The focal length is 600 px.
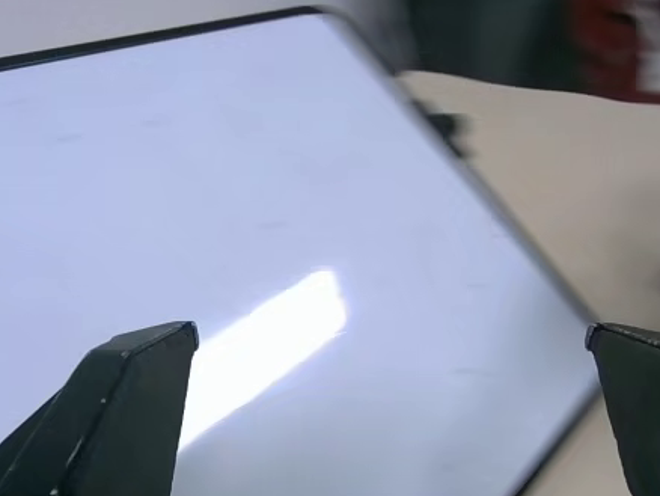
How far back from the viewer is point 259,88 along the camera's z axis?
0.812ft

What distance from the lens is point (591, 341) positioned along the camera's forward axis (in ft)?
0.344

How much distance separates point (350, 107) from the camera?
26.6cm

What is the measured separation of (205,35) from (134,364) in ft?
0.660

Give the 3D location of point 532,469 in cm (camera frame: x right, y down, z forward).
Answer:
(7.4, 8.1, 20.9)

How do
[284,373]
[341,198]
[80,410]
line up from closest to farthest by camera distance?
[80,410] → [284,373] → [341,198]

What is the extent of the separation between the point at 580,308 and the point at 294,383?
0.154 meters

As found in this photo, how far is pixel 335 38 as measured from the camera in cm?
28.7

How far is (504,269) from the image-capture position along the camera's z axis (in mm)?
256

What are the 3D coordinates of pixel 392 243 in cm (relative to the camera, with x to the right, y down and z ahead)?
(2.5, -0.1, 23.4)

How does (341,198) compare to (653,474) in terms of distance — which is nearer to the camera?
(653,474)

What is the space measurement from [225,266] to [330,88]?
0.360ft

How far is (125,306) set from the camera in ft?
0.572

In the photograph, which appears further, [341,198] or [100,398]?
[341,198]

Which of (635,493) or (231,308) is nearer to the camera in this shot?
(635,493)

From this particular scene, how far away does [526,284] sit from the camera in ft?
0.844

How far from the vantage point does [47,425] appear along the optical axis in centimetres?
6.5

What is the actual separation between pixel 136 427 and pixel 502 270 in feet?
0.677

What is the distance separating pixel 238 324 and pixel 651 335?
126 mm

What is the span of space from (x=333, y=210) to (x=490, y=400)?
93mm

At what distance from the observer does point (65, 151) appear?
19.3cm

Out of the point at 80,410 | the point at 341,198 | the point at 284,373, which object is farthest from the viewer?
the point at 341,198

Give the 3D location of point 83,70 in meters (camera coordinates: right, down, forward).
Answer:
(-0.085, -0.061, 0.212)
